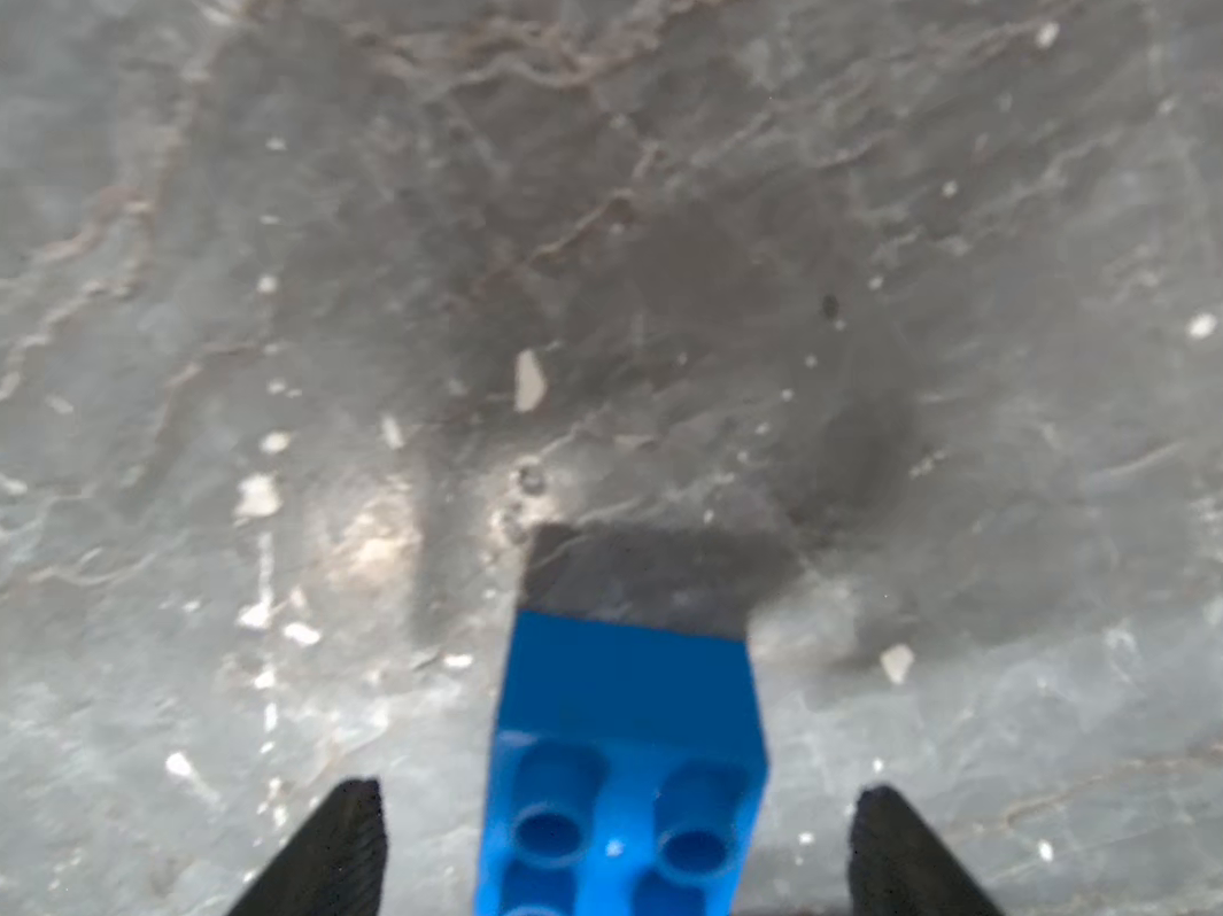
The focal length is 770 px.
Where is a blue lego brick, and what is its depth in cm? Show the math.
Position in the image: (627, 773)
Edges: (488, 780), (754, 818)
Apparent span = sqrt((754 - 488)**2 + (818 - 780)**2) = 269 px
True span ~ 3.0 cm
Depth = focal length * true span / apparent span = 770 * 3.0 / 269 = 8.6 cm
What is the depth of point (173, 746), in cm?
11.3
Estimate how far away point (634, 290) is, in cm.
8.5
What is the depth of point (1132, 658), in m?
0.104
